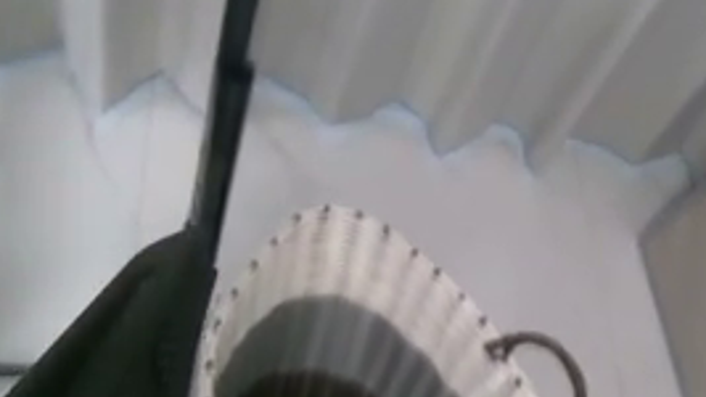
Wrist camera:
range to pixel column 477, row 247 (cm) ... 151.2
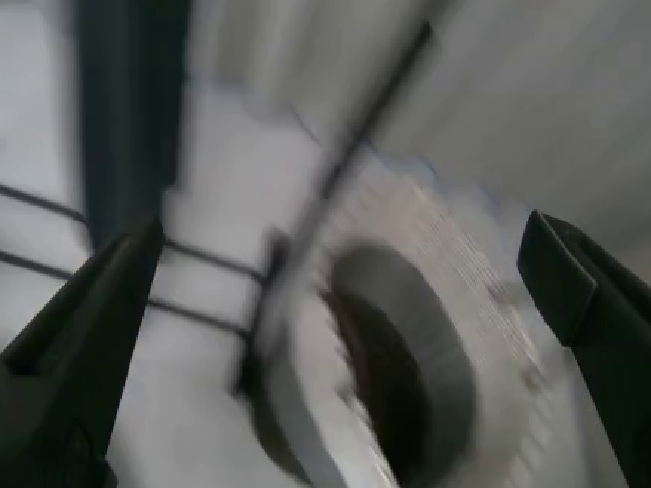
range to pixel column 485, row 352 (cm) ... 79.7
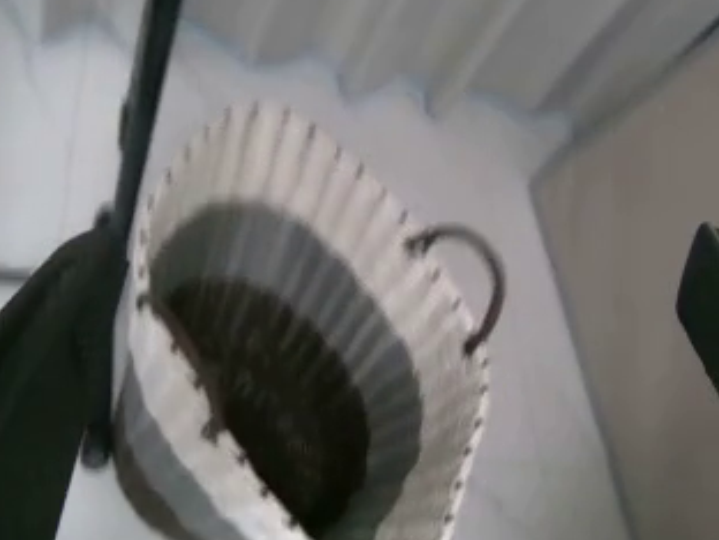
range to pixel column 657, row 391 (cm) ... 127.2
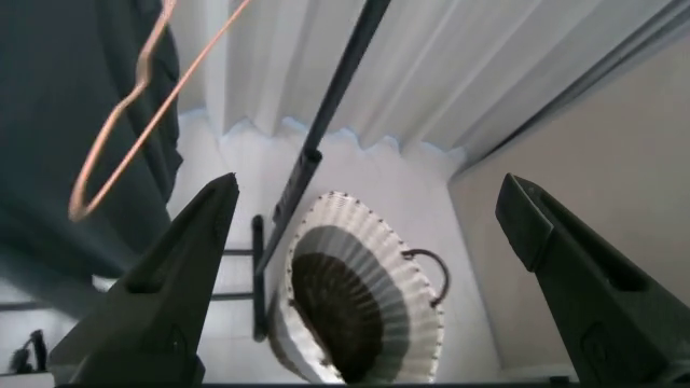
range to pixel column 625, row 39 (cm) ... 110.9
